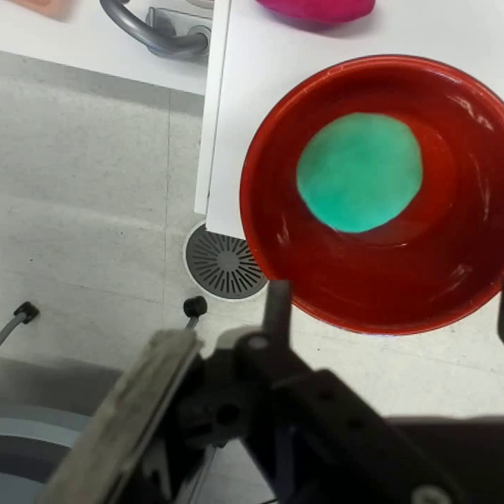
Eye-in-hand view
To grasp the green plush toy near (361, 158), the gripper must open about 8.1 cm.
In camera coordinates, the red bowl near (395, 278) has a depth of 33.4 cm.
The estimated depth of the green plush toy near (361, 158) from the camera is 32.7 cm.
